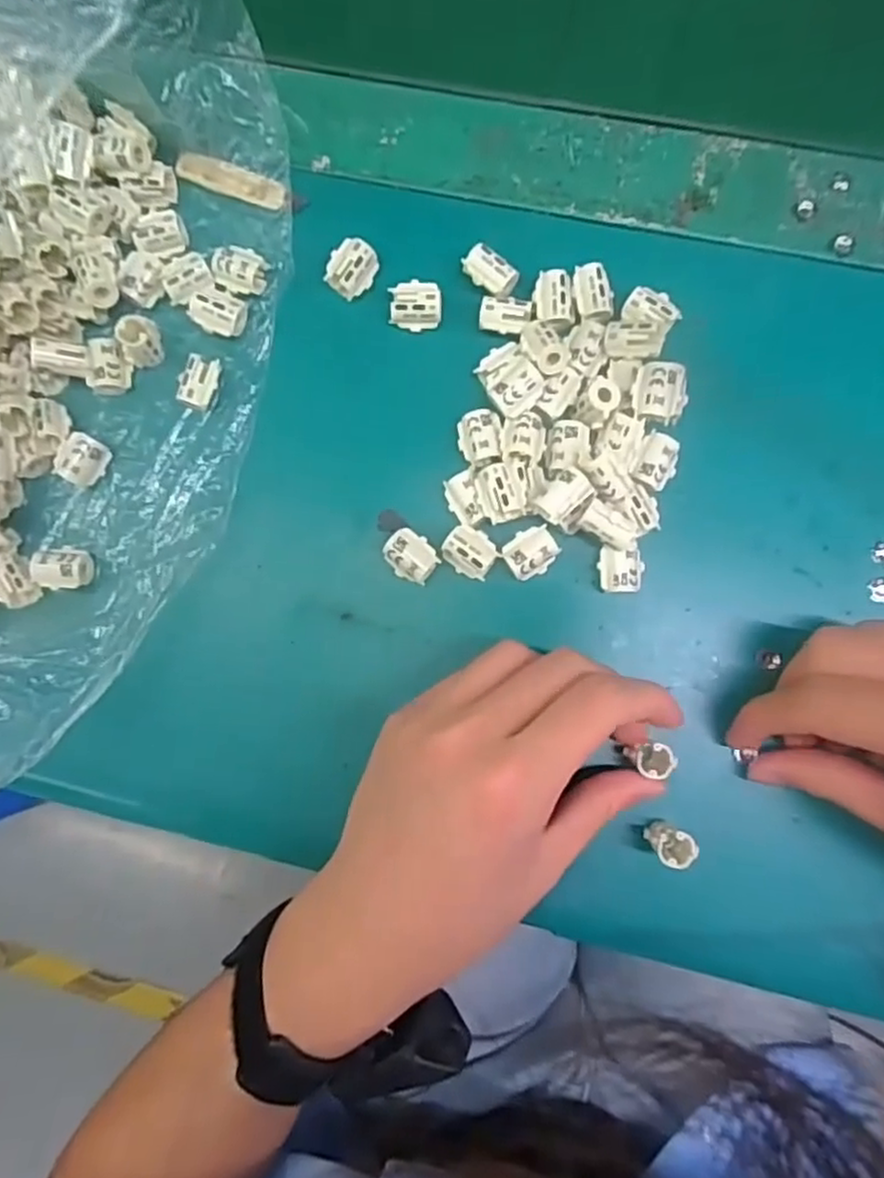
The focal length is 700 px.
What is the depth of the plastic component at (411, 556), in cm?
29.9
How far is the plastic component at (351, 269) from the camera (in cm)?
30.7
